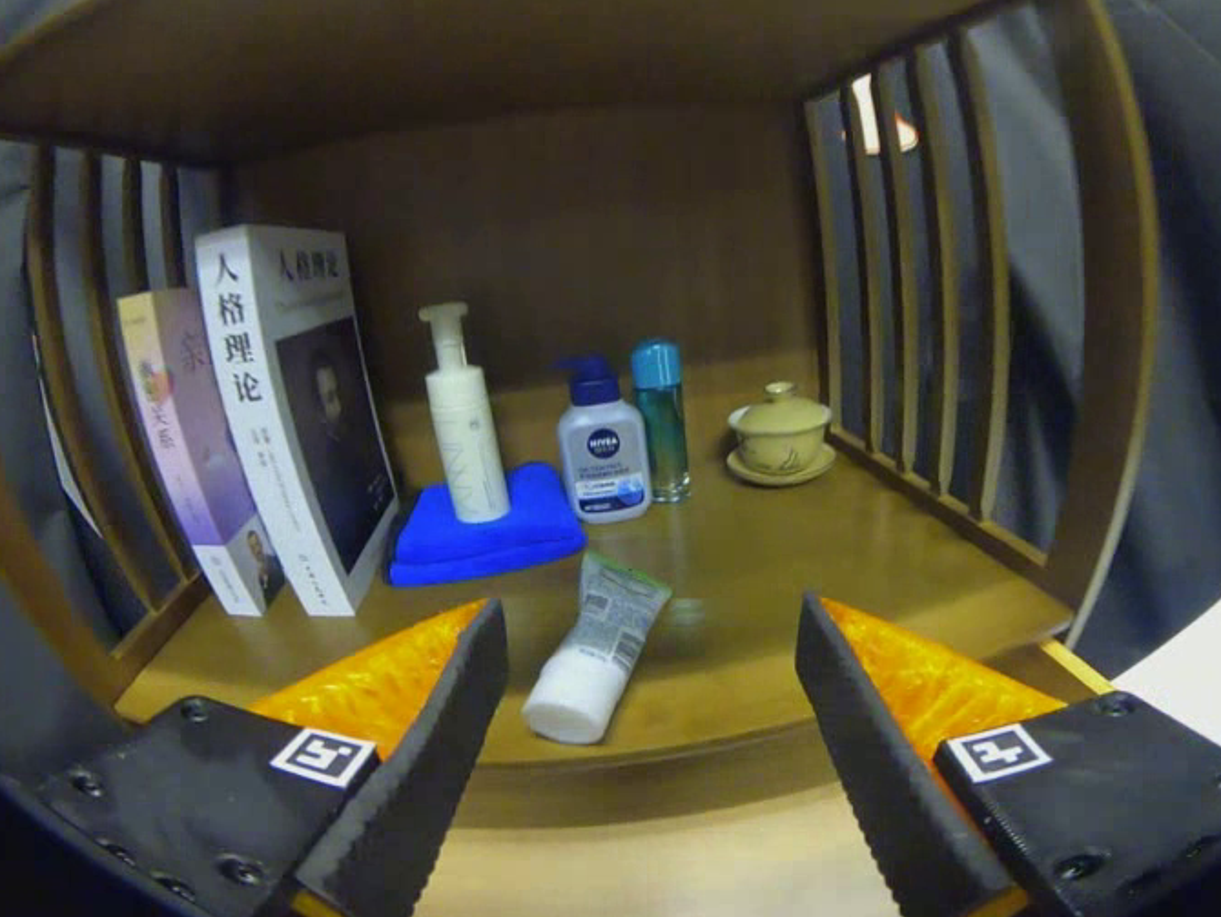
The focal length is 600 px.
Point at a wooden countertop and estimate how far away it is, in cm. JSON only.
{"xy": [757, 569], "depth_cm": 34.6}
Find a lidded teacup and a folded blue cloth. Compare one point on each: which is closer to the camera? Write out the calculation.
Lidded teacup: at (780, 432), depth ≈ 45.1 cm
Folded blue cloth: at (489, 538), depth ≈ 36.4 cm
Comparison: 36.4 < 45.1
Answer: folded blue cloth
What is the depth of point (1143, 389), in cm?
19.9
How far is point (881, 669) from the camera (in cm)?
10.1
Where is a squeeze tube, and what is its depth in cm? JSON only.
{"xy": [596, 651], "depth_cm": 22.9}
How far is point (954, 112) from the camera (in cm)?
31.1
